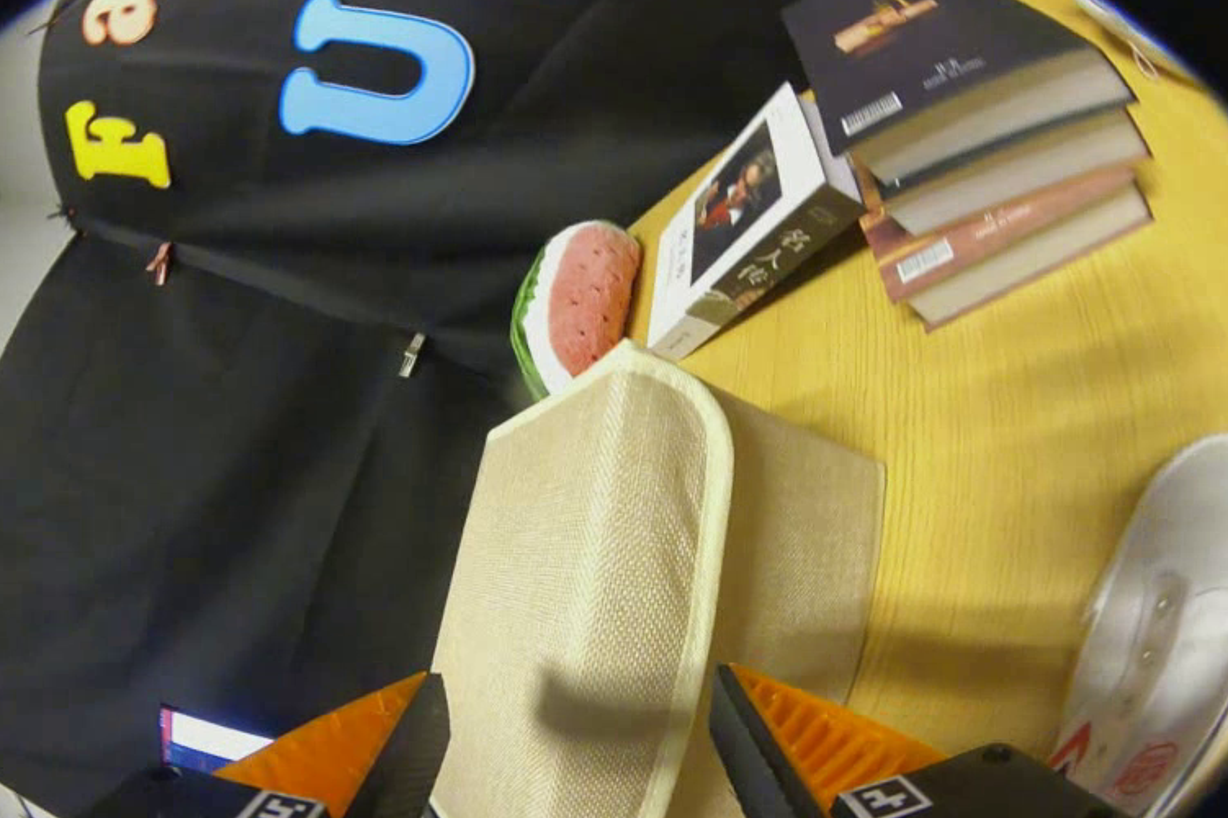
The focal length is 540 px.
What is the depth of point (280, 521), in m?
1.025
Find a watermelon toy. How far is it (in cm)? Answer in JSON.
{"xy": [579, 301], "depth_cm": 58.1}
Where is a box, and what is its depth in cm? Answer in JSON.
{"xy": [648, 571], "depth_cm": 17.7}
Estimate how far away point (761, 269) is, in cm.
34.1
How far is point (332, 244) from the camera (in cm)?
92.5
